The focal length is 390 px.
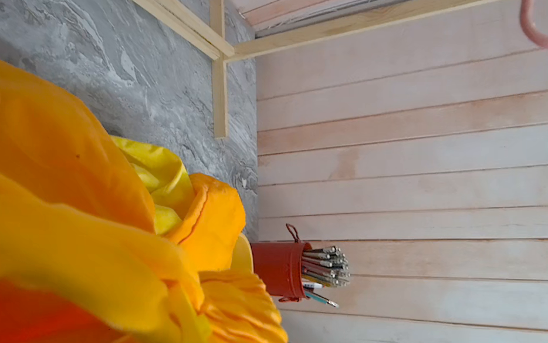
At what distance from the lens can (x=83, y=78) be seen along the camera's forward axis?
389 mm

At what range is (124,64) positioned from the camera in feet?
1.47

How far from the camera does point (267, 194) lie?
0.90 meters

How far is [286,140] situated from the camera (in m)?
0.90

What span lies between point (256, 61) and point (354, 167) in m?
0.33

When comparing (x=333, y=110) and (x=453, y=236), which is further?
(x=333, y=110)

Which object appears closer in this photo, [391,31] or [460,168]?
[460,168]

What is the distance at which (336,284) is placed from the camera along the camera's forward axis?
2.150 ft

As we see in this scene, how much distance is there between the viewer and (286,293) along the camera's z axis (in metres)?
0.70

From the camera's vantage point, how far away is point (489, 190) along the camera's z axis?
0.78m

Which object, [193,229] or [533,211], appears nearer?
[193,229]

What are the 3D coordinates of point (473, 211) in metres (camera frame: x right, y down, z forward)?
(0.353, 0.068, 0.782)

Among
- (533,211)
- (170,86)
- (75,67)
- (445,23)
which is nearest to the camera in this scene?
(75,67)

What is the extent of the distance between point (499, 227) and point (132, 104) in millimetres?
663

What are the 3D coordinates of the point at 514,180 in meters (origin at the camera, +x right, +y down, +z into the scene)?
(0.414, 0.014, 0.768)

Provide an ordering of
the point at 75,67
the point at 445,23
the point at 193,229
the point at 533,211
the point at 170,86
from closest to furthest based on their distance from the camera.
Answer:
the point at 193,229, the point at 75,67, the point at 170,86, the point at 533,211, the point at 445,23

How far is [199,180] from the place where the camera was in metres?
0.37

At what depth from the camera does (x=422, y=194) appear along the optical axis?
31.90 inches

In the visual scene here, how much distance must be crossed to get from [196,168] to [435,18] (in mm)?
570

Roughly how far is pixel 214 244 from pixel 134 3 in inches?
12.33

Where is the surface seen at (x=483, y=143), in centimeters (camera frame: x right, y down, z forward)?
(37.4, -5.0, 78.8)

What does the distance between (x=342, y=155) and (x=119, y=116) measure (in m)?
0.53

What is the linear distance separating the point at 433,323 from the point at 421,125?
13.66 inches
